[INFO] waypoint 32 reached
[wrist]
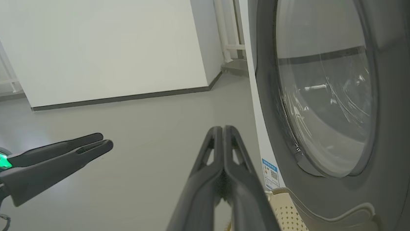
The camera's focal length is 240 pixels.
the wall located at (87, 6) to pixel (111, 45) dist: 1.0ft
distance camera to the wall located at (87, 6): 5.5ft
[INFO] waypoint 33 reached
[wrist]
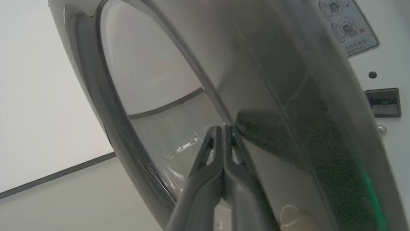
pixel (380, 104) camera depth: 0.5ft
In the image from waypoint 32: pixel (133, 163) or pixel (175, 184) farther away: pixel (133, 163)
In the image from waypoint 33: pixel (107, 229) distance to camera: 3.0ft
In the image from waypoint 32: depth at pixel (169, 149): 3.6ft
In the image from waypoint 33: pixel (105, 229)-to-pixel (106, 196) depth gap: 0.7ft
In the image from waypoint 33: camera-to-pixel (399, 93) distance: 0.4ft
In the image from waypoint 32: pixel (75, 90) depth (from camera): 6.5ft
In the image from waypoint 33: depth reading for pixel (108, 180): 4.2ft
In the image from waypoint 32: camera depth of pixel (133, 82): 6.0ft
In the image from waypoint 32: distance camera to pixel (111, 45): 5.8ft
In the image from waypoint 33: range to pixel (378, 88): 0.4ft
